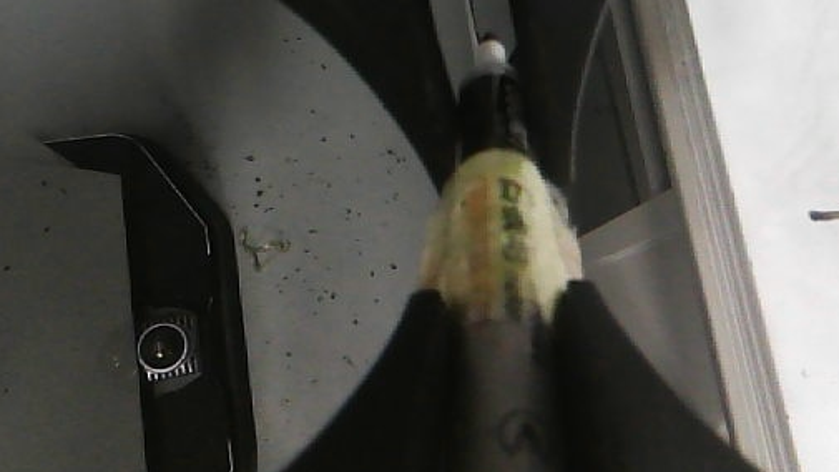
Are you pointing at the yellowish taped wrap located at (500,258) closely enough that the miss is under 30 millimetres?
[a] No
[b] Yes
[b]

